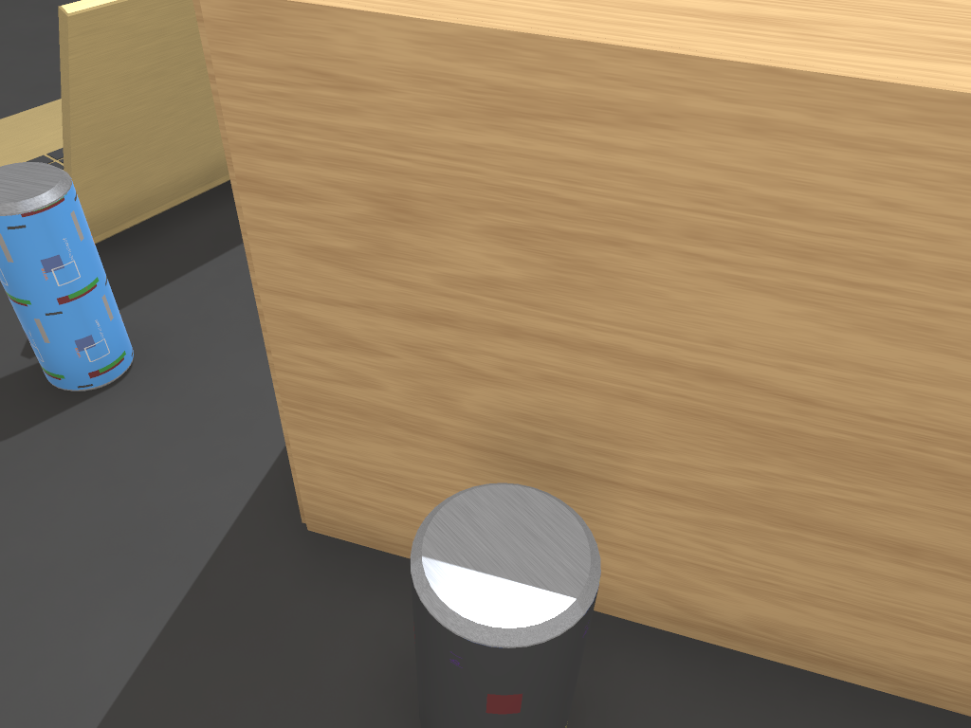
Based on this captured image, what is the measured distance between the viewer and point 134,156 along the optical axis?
22.21 inches

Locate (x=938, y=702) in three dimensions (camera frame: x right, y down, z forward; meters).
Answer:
(0.205, 0.154, 0.354)

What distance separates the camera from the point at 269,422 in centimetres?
47.6

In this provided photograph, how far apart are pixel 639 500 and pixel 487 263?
0.124 m

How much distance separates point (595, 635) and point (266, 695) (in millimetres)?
155

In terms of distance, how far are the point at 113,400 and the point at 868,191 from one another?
1.436 ft

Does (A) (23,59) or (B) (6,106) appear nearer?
(B) (6,106)

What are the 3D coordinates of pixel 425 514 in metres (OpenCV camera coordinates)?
(-0.029, 0.073, 0.377)

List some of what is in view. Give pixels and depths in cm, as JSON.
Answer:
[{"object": "can", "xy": [501, 608], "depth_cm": 25.1}]

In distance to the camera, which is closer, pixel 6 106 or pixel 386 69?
pixel 386 69

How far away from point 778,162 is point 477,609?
0.534 ft

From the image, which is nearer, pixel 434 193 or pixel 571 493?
pixel 434 193

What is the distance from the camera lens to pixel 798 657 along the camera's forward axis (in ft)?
1.190

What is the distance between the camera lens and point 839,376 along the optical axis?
25.8 cm

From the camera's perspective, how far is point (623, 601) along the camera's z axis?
1.231ft

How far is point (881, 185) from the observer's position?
214 millimetres

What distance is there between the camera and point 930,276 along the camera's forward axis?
22.6 centimetres

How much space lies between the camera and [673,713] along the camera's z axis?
0.351 meters
